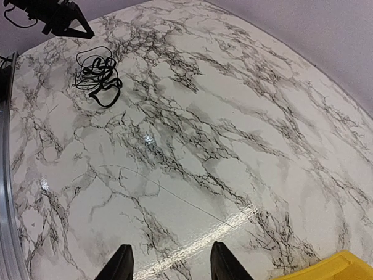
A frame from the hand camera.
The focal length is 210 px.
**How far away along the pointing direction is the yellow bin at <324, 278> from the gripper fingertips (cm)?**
About 1.9cm, forward only.

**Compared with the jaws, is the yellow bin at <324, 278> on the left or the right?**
The yellow bin at <324, 278>? right.

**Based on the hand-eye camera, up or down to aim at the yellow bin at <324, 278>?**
Shift down.

